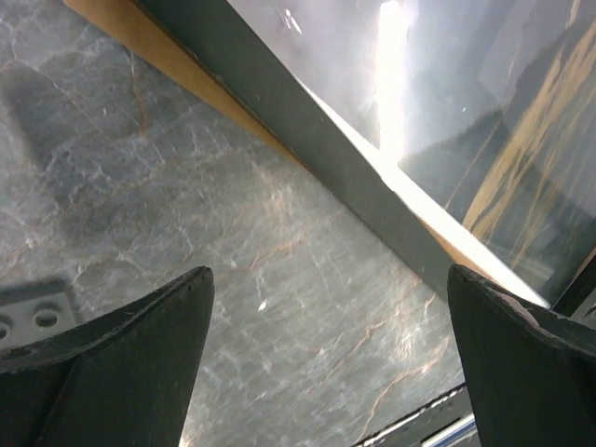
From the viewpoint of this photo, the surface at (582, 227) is 316 millimeters away.
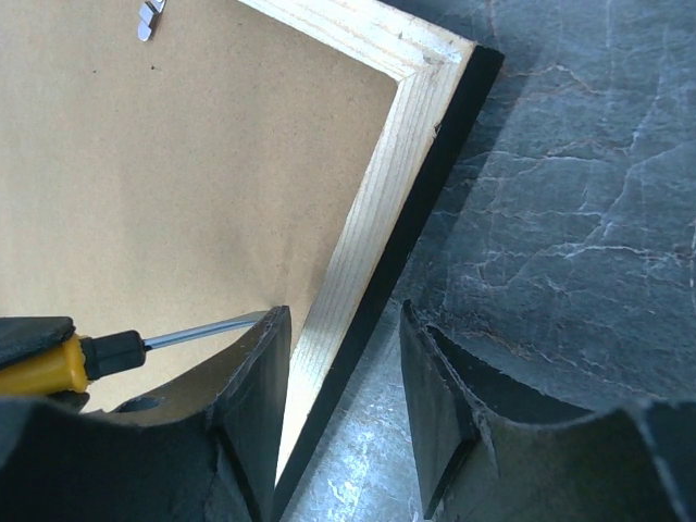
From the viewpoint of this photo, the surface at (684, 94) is 100 millimeters away.
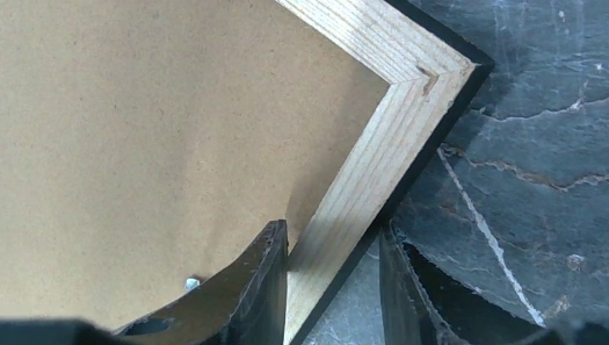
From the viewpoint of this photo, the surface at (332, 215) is 146 millimeters away.
